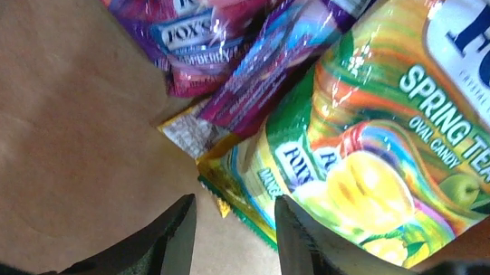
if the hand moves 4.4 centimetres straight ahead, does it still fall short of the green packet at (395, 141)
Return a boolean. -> false
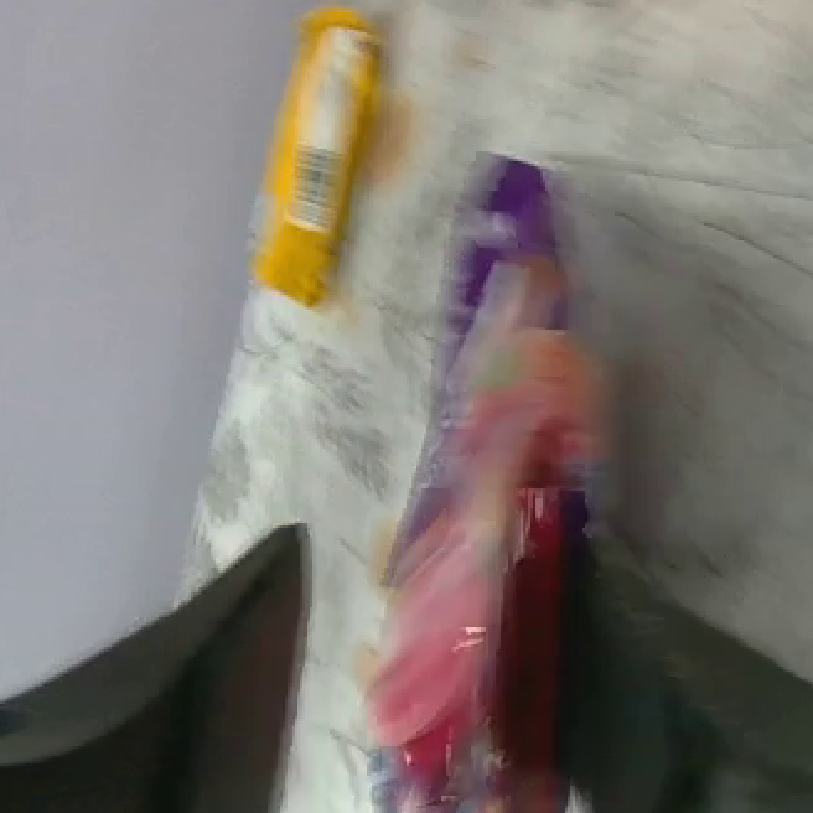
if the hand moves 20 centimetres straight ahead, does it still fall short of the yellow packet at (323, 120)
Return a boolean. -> true
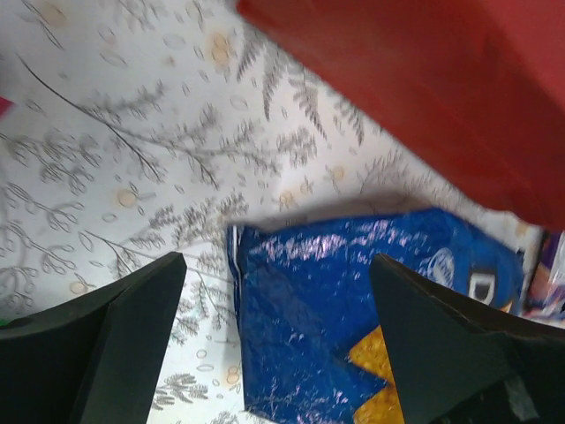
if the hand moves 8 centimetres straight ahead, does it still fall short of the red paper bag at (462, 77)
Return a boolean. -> false
